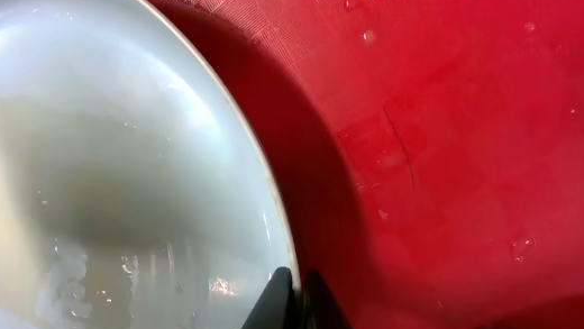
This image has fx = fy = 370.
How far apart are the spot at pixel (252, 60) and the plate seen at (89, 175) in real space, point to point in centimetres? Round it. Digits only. 7
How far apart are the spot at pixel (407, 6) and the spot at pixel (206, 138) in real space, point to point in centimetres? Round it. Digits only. 6
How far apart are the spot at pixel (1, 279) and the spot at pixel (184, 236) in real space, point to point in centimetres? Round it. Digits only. 9
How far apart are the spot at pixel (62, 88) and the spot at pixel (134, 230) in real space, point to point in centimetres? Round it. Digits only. 5
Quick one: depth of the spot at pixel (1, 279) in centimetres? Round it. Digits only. 14
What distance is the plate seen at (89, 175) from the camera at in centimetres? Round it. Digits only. 12
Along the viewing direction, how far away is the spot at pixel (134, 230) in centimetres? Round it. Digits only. 12
